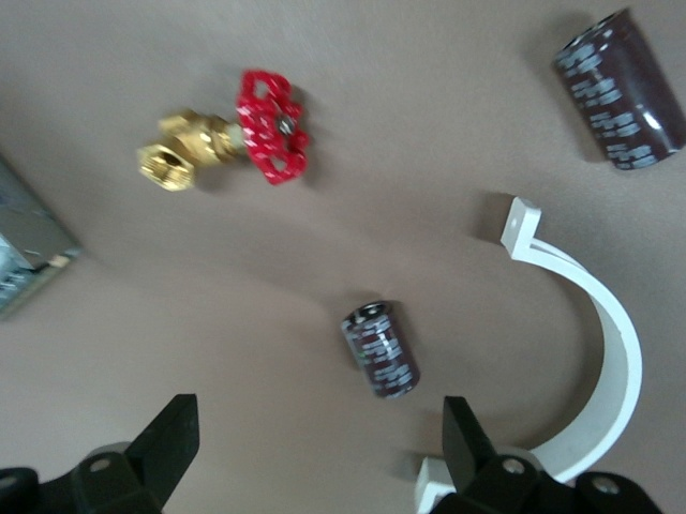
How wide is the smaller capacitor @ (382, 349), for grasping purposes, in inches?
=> I'd say 1.2 in.
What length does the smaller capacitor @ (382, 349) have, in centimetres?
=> It's about 5.3 cm long.
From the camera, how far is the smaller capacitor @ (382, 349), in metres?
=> Looks like 0.222 m.
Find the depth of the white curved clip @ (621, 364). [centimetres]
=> Its depth is about 21.7 cm.
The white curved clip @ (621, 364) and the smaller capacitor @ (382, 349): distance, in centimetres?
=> Roughly 12.6 cm in a straight line.
